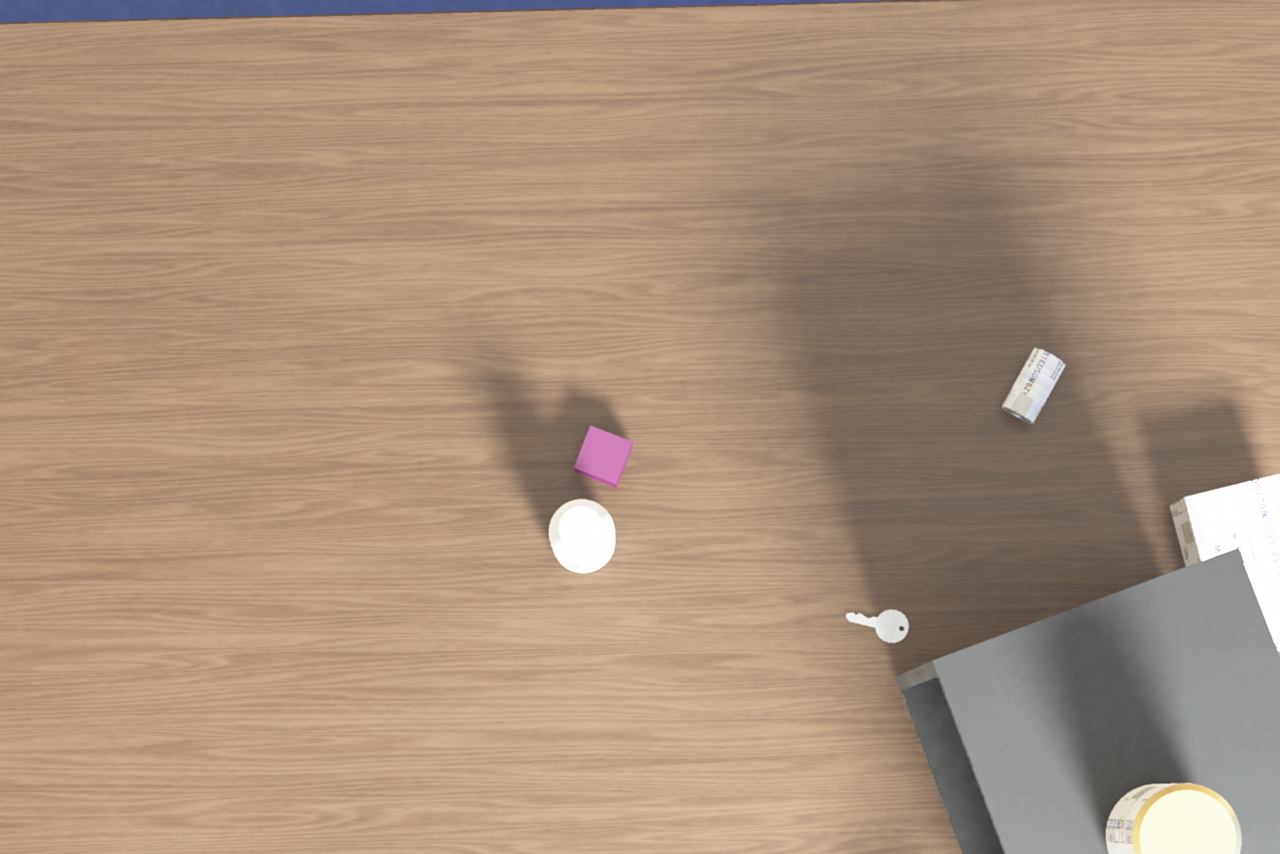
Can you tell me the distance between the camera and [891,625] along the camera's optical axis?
2491 millimetres

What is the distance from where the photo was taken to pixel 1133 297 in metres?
2.520

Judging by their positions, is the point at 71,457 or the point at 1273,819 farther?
the point at 71,457

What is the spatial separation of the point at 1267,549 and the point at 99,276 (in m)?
0.875

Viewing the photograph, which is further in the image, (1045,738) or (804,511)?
(804,511)

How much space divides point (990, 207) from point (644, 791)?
0.501 metres

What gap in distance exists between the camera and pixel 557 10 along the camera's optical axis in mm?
2542

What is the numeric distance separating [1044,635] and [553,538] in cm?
39.5

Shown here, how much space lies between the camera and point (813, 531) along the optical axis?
8.206 ft

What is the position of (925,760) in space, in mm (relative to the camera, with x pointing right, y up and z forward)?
(208, -243, 2483)

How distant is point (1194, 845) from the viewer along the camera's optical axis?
2.049 m

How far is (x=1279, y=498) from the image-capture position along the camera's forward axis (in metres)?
2.434

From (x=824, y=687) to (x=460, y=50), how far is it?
1.785ft

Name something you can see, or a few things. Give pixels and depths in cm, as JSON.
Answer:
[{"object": "battery", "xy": [1033, 386], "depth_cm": 248.7}, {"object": "bottle", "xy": [582, 535], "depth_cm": 237.7}]

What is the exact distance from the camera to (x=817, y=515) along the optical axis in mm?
2502

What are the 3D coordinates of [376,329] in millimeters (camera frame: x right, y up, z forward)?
(-195, 72, 2516)

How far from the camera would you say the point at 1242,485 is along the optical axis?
2.435 meters
